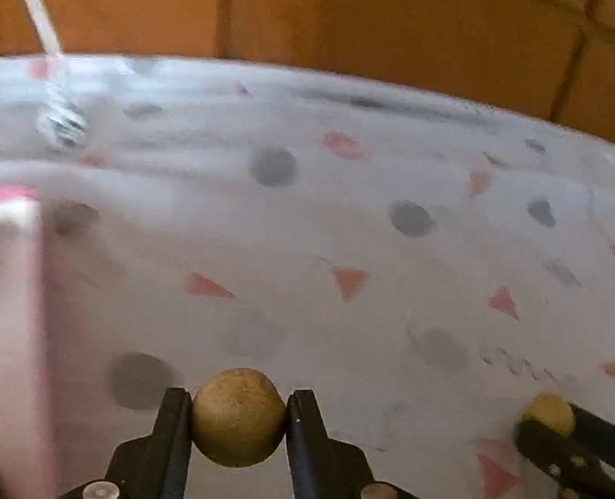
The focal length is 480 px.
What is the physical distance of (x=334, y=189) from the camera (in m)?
0.328

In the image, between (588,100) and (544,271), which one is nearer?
(544,271)

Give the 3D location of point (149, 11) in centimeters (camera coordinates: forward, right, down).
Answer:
(38.7, -13.9, -22.6)

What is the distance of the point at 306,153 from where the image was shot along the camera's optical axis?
1.062 ft

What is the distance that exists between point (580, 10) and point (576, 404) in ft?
1.413

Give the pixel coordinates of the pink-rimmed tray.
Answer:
[44,281]

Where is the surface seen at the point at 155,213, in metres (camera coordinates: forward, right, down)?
(0.268, -0.089, -0.021)

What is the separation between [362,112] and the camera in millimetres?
429

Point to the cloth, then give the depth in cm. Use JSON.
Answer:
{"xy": [317, 218], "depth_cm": 30.4}

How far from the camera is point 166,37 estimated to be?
40.6 cm

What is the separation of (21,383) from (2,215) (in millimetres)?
106

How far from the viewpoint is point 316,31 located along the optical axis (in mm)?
425

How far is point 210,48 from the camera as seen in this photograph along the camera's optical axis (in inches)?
16.56

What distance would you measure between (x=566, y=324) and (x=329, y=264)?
0.166 meters

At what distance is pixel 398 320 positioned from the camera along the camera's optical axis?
25.3 centimetres

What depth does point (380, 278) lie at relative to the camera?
276mm

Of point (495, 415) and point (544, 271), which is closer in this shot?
point (495, 415)

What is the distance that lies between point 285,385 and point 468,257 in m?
0.168

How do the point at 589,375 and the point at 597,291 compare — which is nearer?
the point at 589,375
